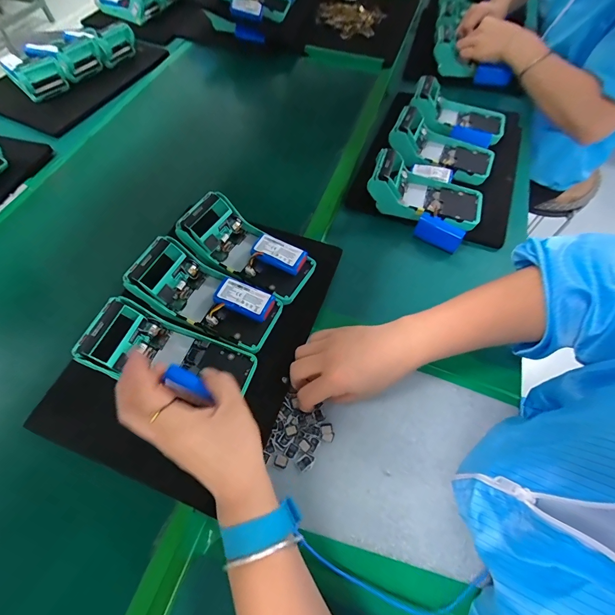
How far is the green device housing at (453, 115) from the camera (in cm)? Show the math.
Edge pixels: (414, 93), (501, 138)
True span ≈ 17.2 cm
Span in the image = sqrt((501 - 414)^2 + (138 - 93)^2) = 98 px
Focal length ≈ 330 px
Depth = focal length * true span / span in the image = 330 * 17.2 / 98 = 57.9 cm
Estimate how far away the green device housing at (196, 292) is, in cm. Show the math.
Edge pixels: (136, 260), (268, 336)
True span ≈ 17.6 cm
Span in the image = sqrt((268 - 136)^2 + (336 - 260)^2) = 152 px
Depth = focal length * true span / span in the image = 330 * 17.6 / 152 = 38.2 cm
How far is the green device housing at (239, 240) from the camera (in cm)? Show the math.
Edge pixels: (186, 212), (300, 291)
True span ≈ 17.5 cm
Span in the image = sqrt((300 - 186)^2 + (291 - 212)^2) = 139 px
Depth = focal length * true span / span in the image = 330 * 17.5 / 139 = 41.5 cm
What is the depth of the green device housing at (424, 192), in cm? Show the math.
Edge pixels: (372, 173), (477, 224)
True span ≈ 17.7 cm
Span in the image = sqrt((477 - 372)^2 + (224 - 173)^2) = 117 px
Depth = focal length * true span / span in the image = 330 * 17.7 / 117 = 49.9 cm
